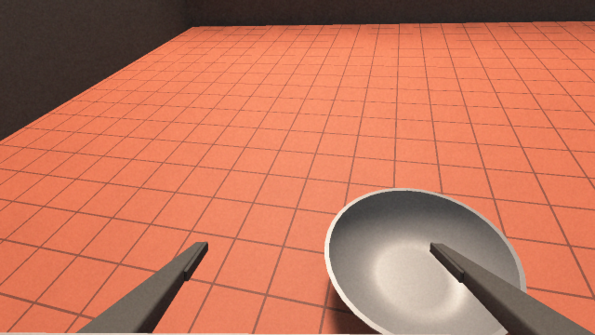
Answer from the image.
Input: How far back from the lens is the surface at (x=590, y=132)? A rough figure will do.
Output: 34 centimetres
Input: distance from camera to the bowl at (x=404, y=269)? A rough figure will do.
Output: 23 centimetres
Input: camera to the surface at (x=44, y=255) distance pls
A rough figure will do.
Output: 27 centimetres
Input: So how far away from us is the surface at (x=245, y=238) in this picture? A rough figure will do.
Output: 27 centimetres
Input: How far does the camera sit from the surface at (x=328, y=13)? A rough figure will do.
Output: 73 centimetres
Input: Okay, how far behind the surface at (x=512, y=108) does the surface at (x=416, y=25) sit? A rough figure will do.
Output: 29 centimetres
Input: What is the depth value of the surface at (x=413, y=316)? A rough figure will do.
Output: 20 centimetres
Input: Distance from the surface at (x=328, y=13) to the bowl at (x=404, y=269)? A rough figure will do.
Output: 66 centimetres
